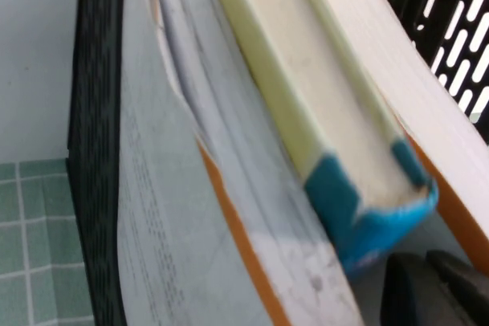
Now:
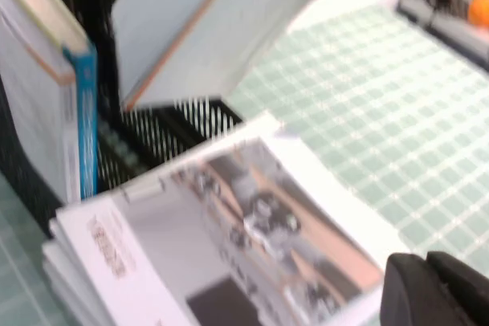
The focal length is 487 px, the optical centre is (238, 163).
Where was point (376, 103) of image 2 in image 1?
out of view
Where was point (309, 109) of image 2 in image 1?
out of view
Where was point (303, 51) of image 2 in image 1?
out of view
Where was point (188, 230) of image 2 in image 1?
out of view
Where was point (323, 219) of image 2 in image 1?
out of view
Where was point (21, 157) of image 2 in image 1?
[113, 285]
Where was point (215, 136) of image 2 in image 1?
hidden
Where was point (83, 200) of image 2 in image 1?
out of view
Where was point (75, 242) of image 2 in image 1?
out of view
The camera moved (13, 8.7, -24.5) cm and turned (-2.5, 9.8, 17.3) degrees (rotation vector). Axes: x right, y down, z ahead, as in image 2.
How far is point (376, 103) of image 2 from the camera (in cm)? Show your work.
Match in image 1: out of view, so can't triangulate
Estimated depth ≈ 81.8 cm
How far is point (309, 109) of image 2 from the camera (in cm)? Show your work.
Match in image 1: out of view, so can't triangulate
Estimated depth ≈ 78.0 cm
